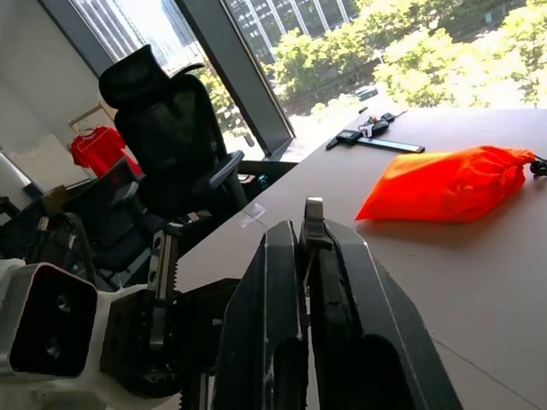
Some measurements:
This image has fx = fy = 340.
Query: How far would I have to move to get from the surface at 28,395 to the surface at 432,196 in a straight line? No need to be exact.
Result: ~41 centimetres.
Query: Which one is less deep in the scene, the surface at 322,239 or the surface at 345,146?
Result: The surface at 322,239.
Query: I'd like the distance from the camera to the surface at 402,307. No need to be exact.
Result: ~6 centimetres.
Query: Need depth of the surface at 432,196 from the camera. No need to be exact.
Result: ~41 centimetres.
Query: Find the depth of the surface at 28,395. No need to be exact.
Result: ~13 centimetres.
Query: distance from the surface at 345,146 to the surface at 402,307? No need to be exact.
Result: ~70 centimetres.
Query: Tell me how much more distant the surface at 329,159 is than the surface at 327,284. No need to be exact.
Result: ~66 centimetres.
